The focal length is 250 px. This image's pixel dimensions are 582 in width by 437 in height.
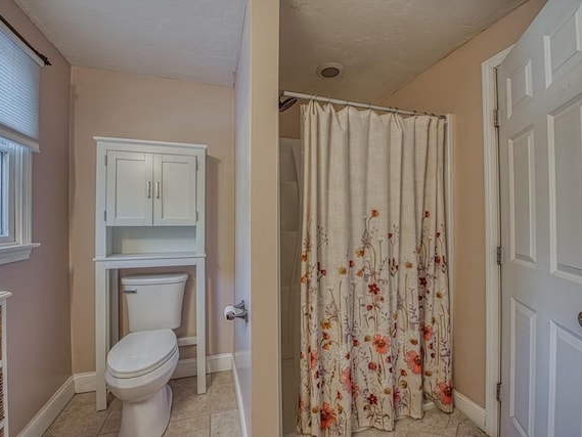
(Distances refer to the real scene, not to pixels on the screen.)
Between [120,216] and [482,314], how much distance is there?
7.69ft

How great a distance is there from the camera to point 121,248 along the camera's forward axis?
189 centimetres

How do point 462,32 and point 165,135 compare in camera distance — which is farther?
point 165,135

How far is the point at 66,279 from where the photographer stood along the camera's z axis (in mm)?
1705

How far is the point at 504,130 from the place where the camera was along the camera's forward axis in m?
1.37

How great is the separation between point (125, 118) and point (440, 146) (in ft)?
7.35

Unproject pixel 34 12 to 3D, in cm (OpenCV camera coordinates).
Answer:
(-138, -110, 132)

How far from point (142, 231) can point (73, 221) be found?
1.44 feet

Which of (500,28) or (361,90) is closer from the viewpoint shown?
(500,28)

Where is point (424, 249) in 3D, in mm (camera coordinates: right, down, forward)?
(850, 195, 1636)

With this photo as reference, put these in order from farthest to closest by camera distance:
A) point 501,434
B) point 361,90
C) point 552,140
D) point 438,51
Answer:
point 361,90, point 438,51, point 501,434, point 552,140

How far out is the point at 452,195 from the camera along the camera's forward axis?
5.51ft

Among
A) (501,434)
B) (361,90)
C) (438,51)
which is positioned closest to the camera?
(501,434)

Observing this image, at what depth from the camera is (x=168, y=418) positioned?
151cm

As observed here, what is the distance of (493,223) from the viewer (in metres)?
1.44

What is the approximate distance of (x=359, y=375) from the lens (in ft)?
4.76

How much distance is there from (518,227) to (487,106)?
0.71m

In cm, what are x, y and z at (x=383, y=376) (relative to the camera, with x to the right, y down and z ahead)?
(52, 90, 146)

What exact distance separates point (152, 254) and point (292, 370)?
50.5 inches

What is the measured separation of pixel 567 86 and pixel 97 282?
2.52 metres

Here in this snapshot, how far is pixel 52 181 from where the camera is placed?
1.56m

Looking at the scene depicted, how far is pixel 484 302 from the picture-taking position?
4.89 ft

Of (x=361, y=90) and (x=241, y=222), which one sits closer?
(x=241, y=222)
